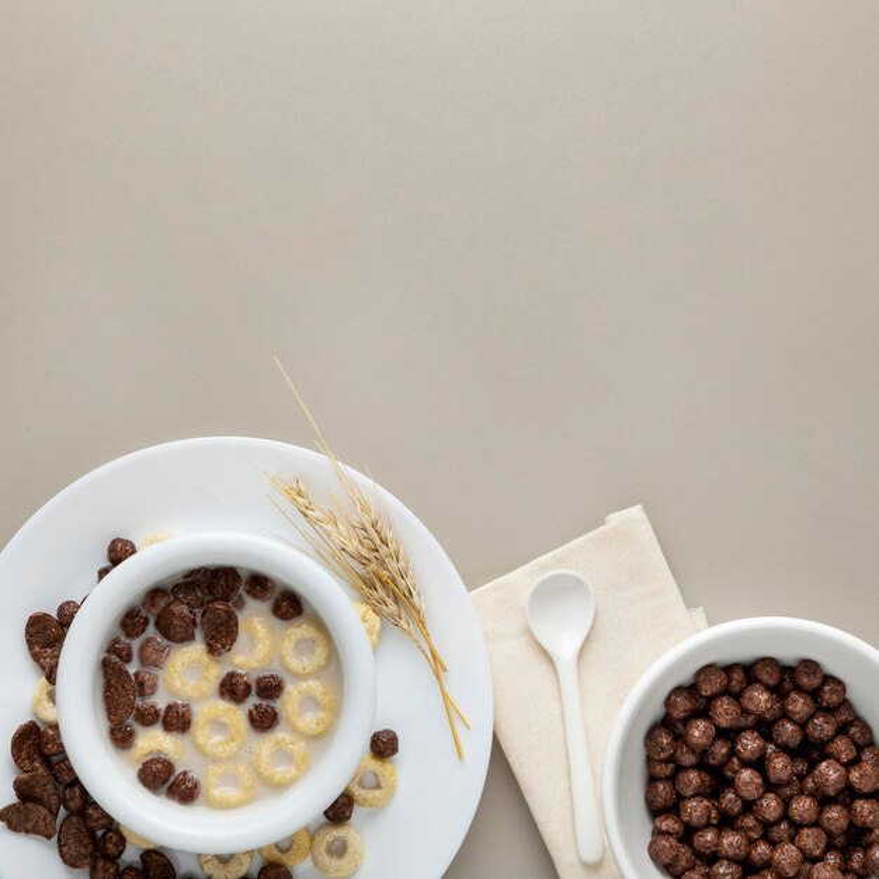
Check the length of the white plastic spoon.
It's about 0.125 m long.

How distant is the white plastic spoon at (565, 643) from the white ceramic bowl at (121, 774)?
Just about 0.193 m.

The white ceramic bowl at (121, 774) width?
Somewhere near 0.123 m.

How wide does the hand have to open to take the spoon bowl at (560, 612)?
Close to 0.029 m.

Looking at the picture, what's the actual width of the ring-shaped cereal at (221, 739)?
Close to 0.023 m.

